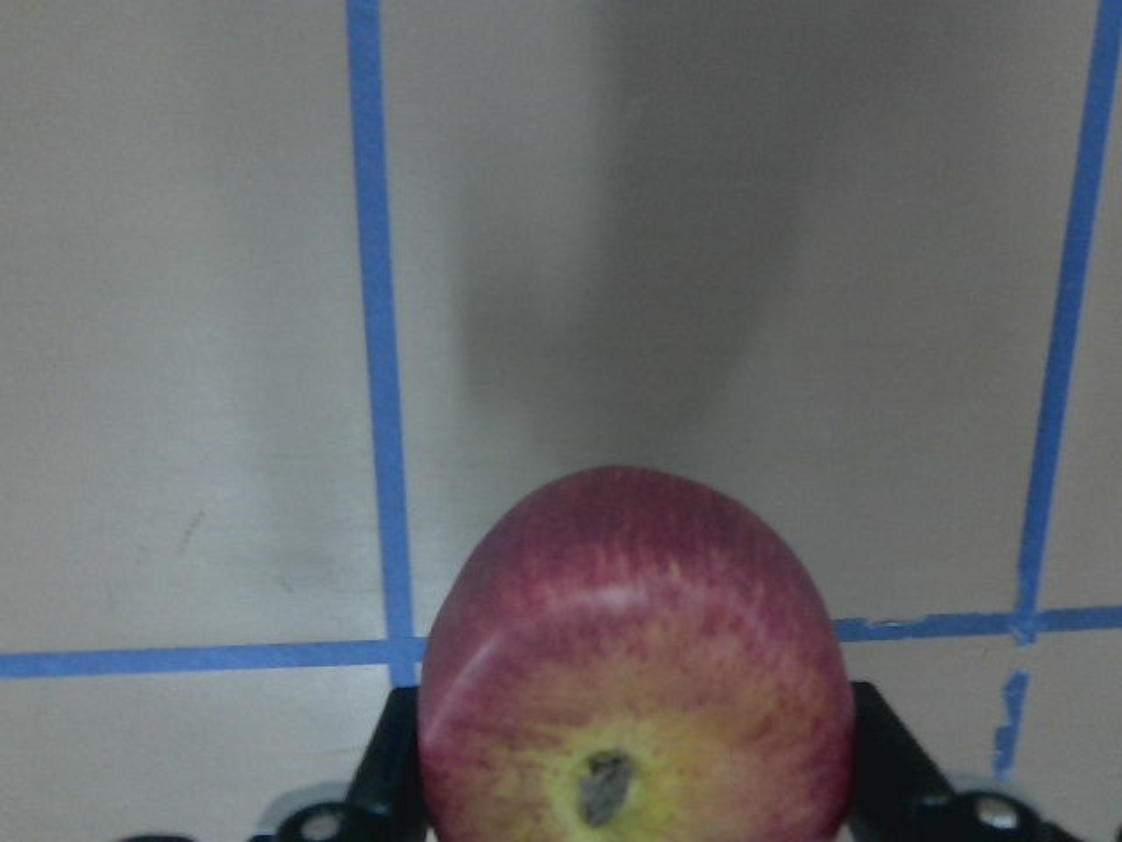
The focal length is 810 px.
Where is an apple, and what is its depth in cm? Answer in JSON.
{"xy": [633, 670], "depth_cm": 11.6}
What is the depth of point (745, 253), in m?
0.273
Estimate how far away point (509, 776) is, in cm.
11.9
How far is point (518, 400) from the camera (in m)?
0.279
